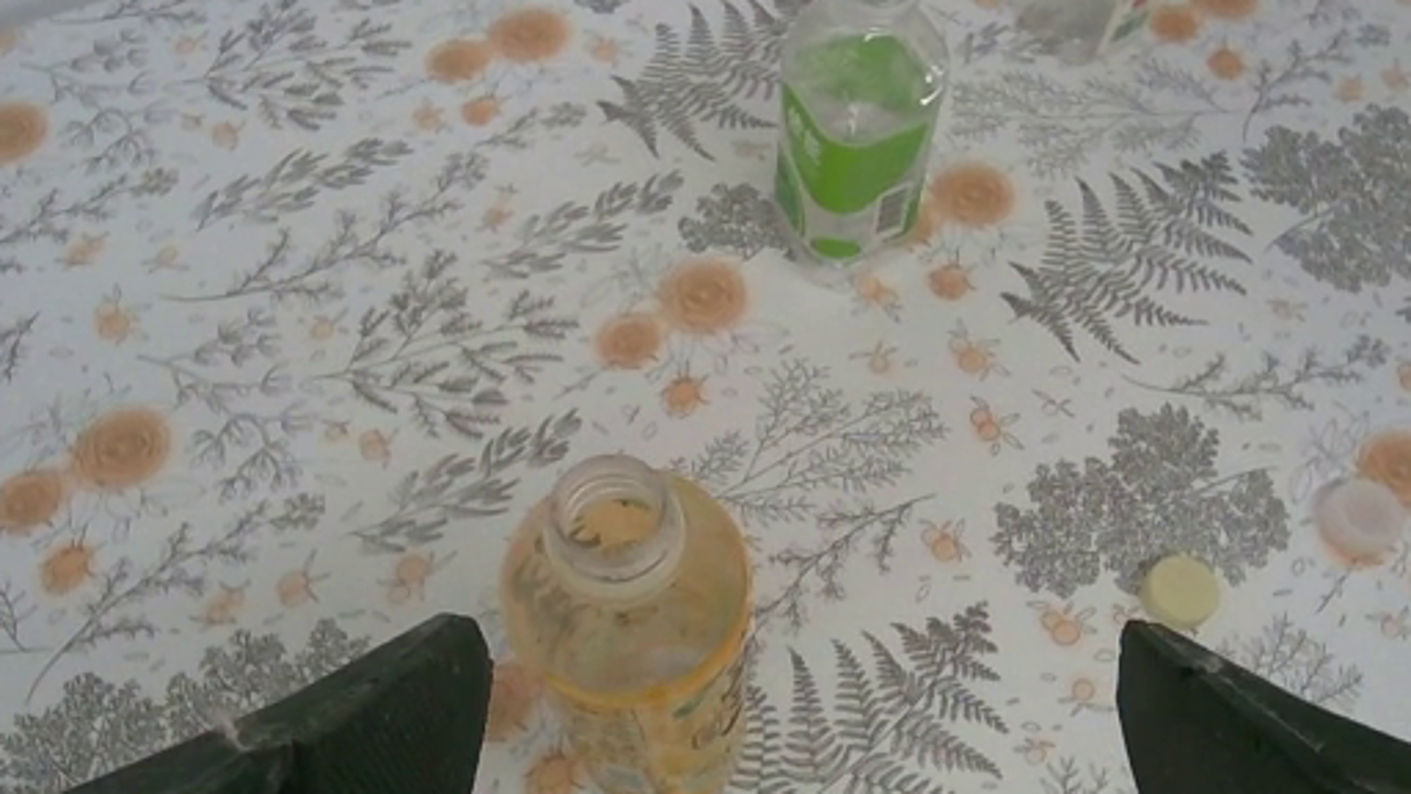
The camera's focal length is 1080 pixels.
**Question:** Suppose the robot wants the pale cap at column 1357, row 519 to leave its view as fast as possible. Should it rotate the camera left or right?
**Answer:** left

**Question:** From the camera's perspective, is 'to the left of the green bottle at column 855, row 114' a wrong description of where the pale cap at column 1357, row 519 is?
**Answer:** yes

**Question:** If a grayscale depth render shows close things white and distant things black, which would be blacker, the yellowish cap at column 1183, row 591 or the amber bottle at column 629, row 624?
**Answer:** the yellowish cap

**Question:** If the yellowish cap at column 1183, row 591 slides left in the image, does the sideways gap between it and the amber bottle at column 629, row 624 get smaller?
**Answer:** yes

**Question:** If the amber bottle at column 629, row 624 were moved to exactly where the yellowish cap at column 1183, row 591 is, would it look bigger in the photo?
**Answer:** no

**Question:** If the image were wrongly displayed as its mirror image, which way would one look from the yellowish cap at column 1183, row 591 to find the amber bottle at column 629, row 624, right or left?
**Answer:** right

